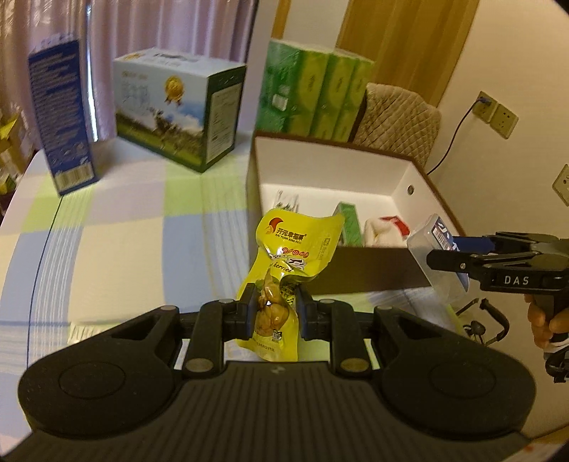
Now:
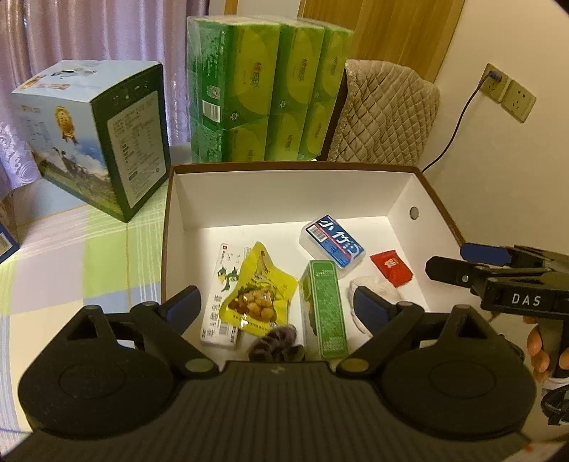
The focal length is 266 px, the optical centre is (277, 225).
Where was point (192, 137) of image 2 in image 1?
[258, 120]
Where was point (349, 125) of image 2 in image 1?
[366, 133]
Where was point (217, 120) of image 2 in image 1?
[283, 109]
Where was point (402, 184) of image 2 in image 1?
[402, 170]
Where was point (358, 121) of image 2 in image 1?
[373, 131]
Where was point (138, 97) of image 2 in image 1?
[231, 84]
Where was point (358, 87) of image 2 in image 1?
[375, 103]
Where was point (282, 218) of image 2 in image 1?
[317, 183]
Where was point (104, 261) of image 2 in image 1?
[182, 195]
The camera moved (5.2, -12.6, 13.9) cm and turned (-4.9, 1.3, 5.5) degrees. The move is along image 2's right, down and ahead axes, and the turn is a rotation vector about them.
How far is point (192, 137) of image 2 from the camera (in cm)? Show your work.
Match in image 1: (258, 120)
Lens distortion: too large to triangulate
Depth by eye ~ 36.8 cm
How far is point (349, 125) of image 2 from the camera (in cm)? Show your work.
Match in image 1: (366, 133)
Lens distortion: too large to triangulate
Depth by eye ~ 55.5 cm
